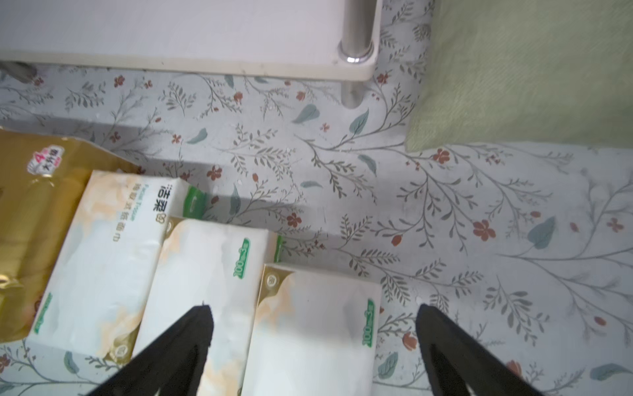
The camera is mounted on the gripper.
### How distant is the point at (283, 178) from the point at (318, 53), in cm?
11.6

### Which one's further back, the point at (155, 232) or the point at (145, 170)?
point at (145, 170)

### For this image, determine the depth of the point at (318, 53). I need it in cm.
19.6

